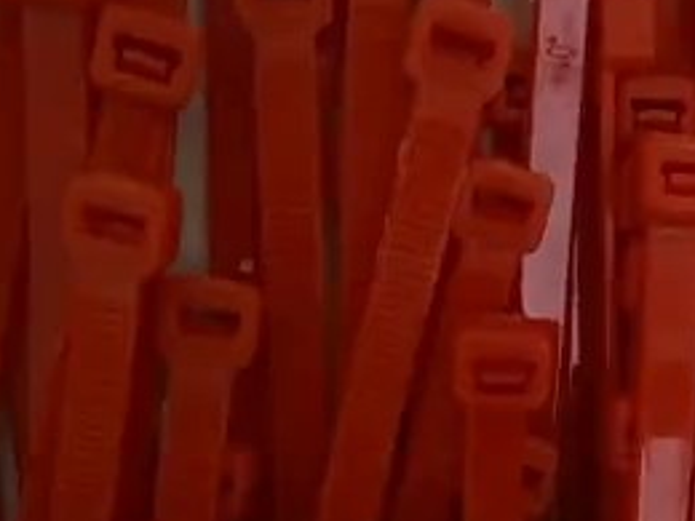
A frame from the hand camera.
[request] Please report the distance between the lens and the spot at pixel (677, 332). I need it in inches.
[reply] 3.9 inches
[request] How far does the spot at pixel (153, 191) sit from the spot at pixel (292, 412) in inches?
[reply] 1.0 inches
[request] Please verify whether the lens is less than 1.6 inches from the spot at pixel (153, 191).
[reply] no
[request] Distance from the spot at pixel (677, 332) to the spot at pixel (463, 324) in inches?
[reply] 0.8 inches
[request] What distance is there between the spot at pixel (183, 378) and the spot at pixel (543, 68) in inches?
[reply] 1.8 inches
